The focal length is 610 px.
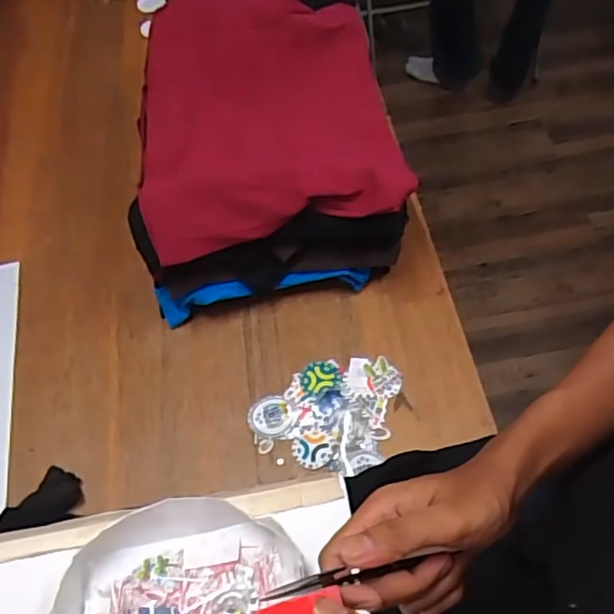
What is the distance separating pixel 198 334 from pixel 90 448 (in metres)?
0.203

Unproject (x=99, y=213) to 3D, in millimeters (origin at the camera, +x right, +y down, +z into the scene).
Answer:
(-319, -140, 1030)

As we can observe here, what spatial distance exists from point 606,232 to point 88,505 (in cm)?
173.4

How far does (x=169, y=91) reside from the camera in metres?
0.958

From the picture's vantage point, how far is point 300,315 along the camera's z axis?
2.863 feet

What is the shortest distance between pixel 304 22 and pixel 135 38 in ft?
1.284

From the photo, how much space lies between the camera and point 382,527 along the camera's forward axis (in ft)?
1.029

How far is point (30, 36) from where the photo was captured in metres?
1.252

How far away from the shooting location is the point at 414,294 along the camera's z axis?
0.863 m

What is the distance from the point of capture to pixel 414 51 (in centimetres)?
237.4

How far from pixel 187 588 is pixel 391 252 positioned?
1.662 feet

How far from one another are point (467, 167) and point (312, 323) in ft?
4.635

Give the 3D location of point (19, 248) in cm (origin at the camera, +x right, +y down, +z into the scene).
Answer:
(-42.0, -7.7, 97.7)

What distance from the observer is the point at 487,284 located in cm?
178.4

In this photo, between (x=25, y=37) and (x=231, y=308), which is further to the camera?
(x=25, y=37)

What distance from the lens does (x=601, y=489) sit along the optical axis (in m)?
0.388

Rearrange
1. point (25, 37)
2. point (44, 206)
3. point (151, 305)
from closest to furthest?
1. point (151, 305)
2. point (44, 206)
3. point (25, 37)

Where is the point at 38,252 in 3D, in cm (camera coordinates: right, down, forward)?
(-39.4, -7.3, 97.8)

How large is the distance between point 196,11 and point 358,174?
1.478 ft

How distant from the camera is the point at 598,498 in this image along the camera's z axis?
1.293ft

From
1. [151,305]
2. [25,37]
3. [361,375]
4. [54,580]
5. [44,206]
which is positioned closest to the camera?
[54,580]

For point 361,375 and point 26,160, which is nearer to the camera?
point 361,375

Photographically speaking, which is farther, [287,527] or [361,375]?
[361,375]
